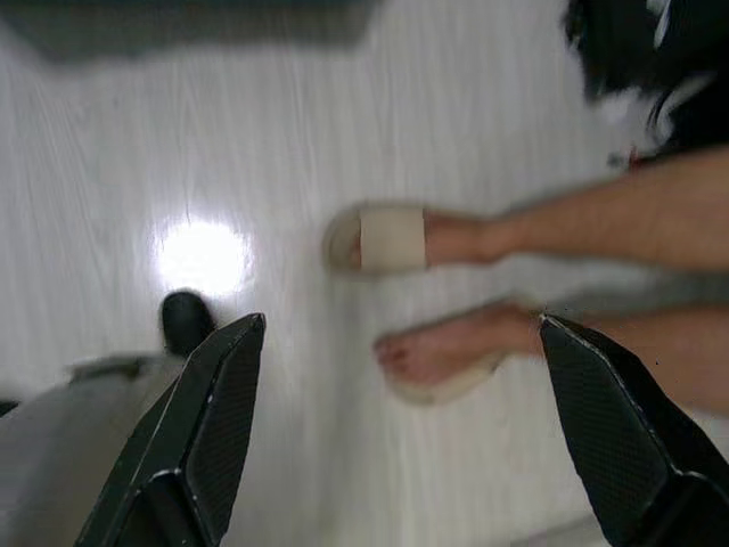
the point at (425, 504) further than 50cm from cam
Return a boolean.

true

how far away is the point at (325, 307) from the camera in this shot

The point at (325, 307) sits about 64.6cm away.

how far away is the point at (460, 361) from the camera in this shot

Looks like 63.4cm.

